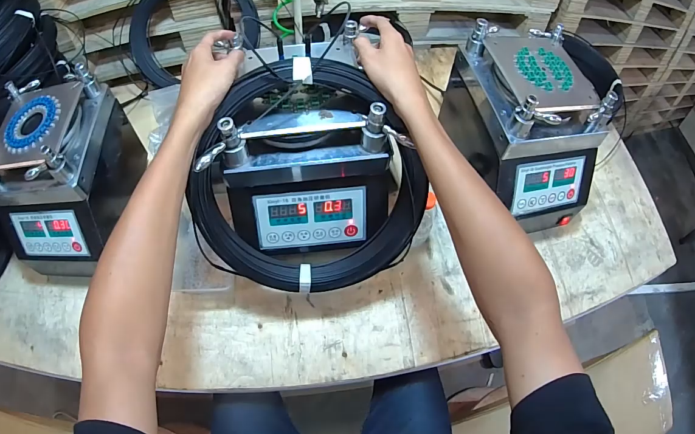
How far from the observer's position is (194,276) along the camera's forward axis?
1.959 feet

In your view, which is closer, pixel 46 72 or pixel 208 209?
pixel 208 209

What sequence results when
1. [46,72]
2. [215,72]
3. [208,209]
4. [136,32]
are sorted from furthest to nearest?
[136,32], [46,72], [208,209], [215,72]

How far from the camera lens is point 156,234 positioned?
307 mm

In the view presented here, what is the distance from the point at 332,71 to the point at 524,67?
31.3cm

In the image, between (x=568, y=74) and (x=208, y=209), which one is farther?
(x=568, y=74)

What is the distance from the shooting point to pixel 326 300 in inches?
23.94

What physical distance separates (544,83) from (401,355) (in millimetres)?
474

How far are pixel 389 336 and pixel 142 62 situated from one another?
798 millimetres

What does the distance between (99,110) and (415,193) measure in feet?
1.66

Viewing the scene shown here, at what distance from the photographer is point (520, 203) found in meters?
0.56

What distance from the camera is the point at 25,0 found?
48.5 cm

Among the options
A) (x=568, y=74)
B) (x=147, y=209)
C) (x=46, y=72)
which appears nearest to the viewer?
(x=147, y=209)

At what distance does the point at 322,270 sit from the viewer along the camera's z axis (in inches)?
20.60

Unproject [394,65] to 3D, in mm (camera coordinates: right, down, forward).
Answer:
(57, -170, 400)

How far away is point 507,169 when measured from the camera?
0.53 m

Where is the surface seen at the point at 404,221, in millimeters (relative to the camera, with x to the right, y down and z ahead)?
(77, 7, 496)

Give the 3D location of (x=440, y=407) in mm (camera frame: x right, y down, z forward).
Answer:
(178, 354, 609)

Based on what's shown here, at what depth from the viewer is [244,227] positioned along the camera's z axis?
20.12 inches

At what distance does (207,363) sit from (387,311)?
0.996ft

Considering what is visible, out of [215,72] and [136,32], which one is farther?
[136,32]

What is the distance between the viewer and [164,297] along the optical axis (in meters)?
0.31

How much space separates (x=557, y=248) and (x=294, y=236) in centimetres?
51.8
